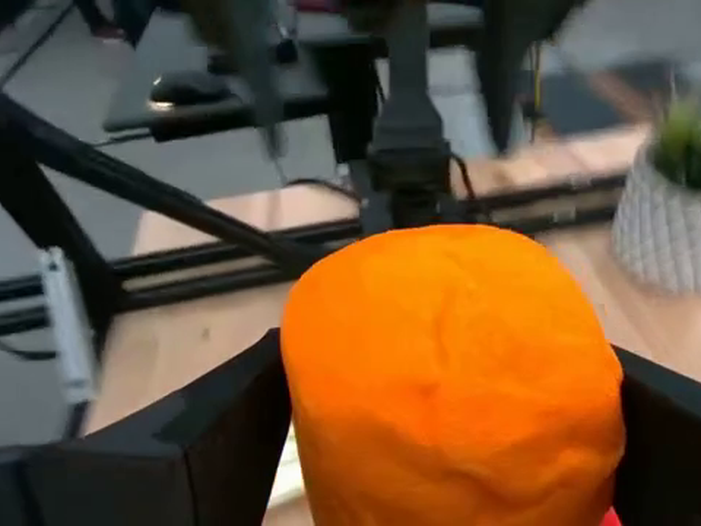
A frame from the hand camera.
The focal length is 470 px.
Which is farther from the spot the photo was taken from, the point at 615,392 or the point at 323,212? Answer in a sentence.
Of the point at 615,392 and the point at 323,212, the one farther from the camera is the point at 323,212.
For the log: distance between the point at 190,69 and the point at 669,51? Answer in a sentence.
A string stretched from the point at 190,69 to the point at 669,51 would measure 108 inches.
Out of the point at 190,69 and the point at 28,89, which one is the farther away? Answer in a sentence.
Between the point at 190,69 and the point at 28,89, the object deeper in the scene is the point at 28,89.
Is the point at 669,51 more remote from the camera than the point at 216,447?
yes
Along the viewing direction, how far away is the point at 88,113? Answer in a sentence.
From where the picture was taken, the point at 88,113 is about 111 inches away.
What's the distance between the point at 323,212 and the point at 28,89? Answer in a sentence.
The distance from the point at 323,212 to the point at 28,89 is 132 inches.
